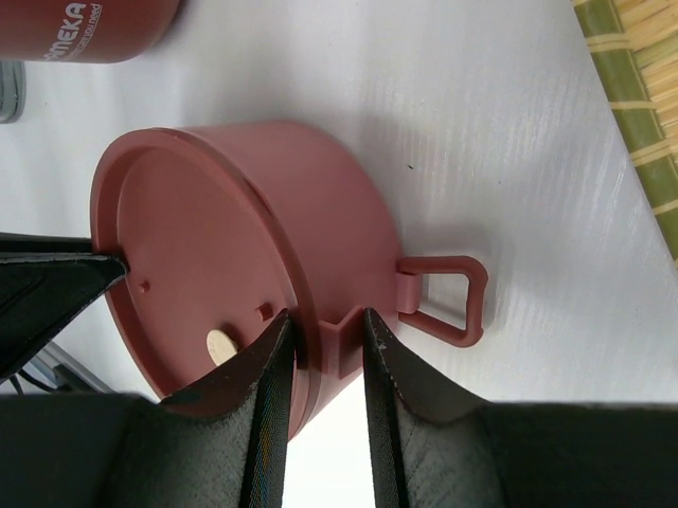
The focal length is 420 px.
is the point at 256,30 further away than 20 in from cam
no

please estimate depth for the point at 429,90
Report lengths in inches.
6.2 in

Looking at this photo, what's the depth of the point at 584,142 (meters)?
0.134 m

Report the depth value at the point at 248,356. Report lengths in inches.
3.8 in

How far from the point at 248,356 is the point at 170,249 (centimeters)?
11.5 cm

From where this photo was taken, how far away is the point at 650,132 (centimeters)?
11.9 cm

